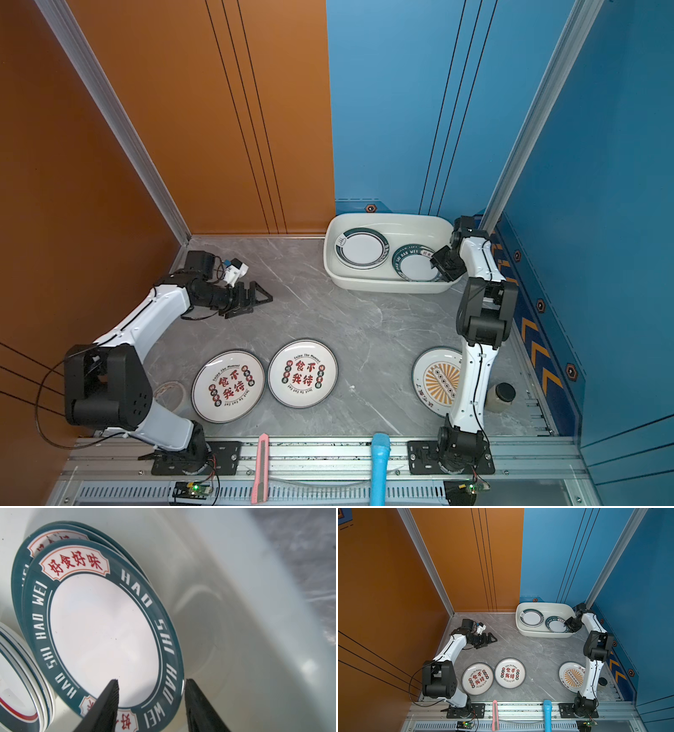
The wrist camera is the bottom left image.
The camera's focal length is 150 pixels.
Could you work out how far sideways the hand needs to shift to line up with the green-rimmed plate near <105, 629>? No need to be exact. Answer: left by 4 centimeters
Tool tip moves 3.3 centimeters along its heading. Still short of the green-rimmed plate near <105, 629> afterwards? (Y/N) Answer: Y
